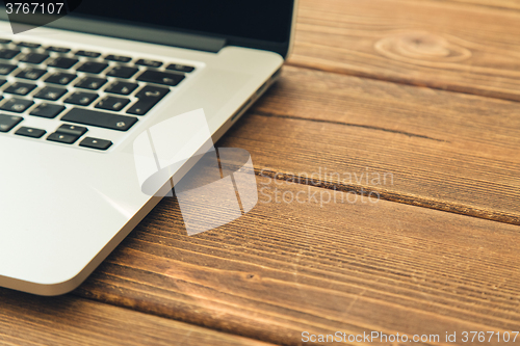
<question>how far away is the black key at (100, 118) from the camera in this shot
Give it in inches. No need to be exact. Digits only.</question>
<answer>15</answer>
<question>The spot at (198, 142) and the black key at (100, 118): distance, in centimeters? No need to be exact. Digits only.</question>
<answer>6</answer>
